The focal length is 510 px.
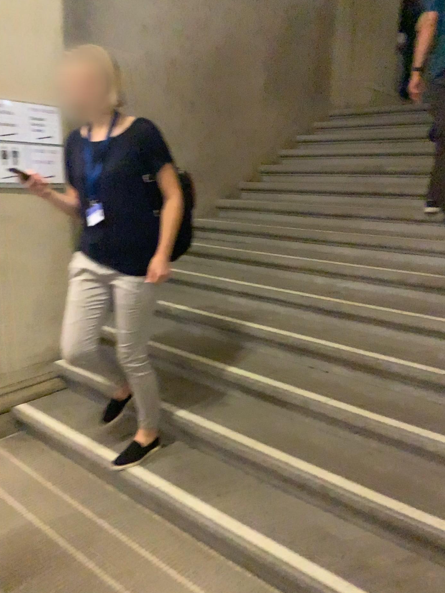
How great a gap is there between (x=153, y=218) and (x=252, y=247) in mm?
1709

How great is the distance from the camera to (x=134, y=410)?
2796 mm

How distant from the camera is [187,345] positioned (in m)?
3.10

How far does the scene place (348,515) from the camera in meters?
2.00

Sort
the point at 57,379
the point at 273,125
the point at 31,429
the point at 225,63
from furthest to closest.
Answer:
the point at 273,125 → the point at 225,63 → the point at 57,379 → the point at 31,429

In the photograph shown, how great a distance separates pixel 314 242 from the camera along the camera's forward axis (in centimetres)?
371

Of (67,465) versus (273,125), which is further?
(273,125)

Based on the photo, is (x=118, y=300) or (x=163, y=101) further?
(x=163, y=101)

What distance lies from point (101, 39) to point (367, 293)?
2.45m

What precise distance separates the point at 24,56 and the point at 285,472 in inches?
97.5

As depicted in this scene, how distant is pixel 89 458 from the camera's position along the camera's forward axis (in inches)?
97.4

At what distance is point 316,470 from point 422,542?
1.45 ft

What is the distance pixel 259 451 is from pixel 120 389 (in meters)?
0.87

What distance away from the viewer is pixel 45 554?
1988 mm

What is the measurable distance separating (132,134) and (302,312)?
58.8 inches

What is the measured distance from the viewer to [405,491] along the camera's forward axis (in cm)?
193

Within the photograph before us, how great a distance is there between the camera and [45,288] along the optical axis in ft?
9.94

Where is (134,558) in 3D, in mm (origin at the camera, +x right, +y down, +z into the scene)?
(-341, 1018, 1975)

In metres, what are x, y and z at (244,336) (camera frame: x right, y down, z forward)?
(0.13, 0.24, 3.03)

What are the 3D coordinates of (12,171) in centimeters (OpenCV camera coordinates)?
(-115, -69, 278)

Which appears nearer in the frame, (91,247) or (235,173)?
(91,247)

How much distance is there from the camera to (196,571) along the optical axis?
1920 mm

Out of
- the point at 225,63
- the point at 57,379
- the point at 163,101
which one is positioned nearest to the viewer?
the point at 57,379
